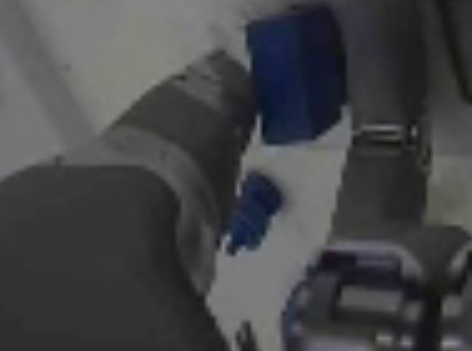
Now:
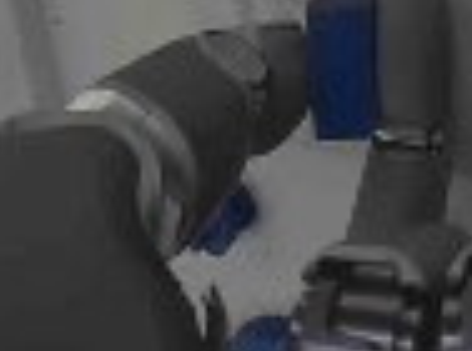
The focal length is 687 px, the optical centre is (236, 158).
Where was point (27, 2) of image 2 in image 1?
[35, 64]
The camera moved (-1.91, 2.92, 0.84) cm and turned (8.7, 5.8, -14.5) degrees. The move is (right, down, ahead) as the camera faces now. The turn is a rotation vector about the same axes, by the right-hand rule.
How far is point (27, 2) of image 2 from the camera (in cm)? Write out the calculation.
In image 1: (35, 64)
Lens distortion: too large to triangulate
Estimated depth ~ 21.8 cm
